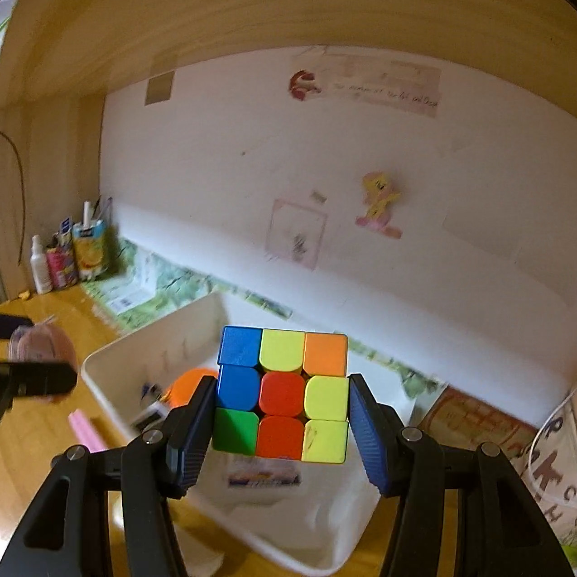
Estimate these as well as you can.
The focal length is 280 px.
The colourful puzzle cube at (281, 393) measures 53 mm across.
